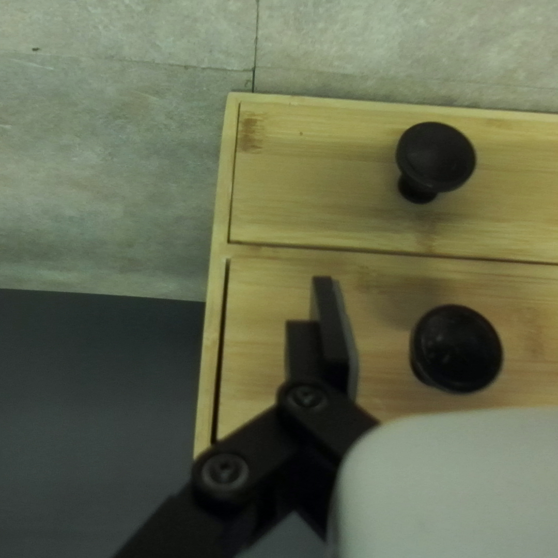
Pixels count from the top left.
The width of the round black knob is 29 mm.
